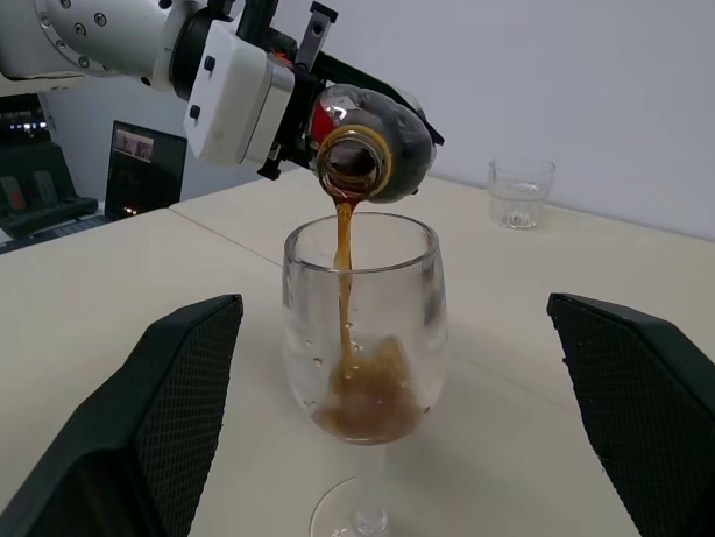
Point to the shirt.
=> This photo doesn't show any shirt.
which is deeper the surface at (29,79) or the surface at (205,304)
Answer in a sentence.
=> As for the surface at (29,79) and the surface at (205,304), the farther away is the surface at (29,79).
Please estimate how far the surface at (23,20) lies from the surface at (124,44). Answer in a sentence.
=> A straight line from the surface at (23,20) to the surface at (124,44) would be 4.8 cm long.
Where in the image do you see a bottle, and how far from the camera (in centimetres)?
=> (373,140), 16.4 cm
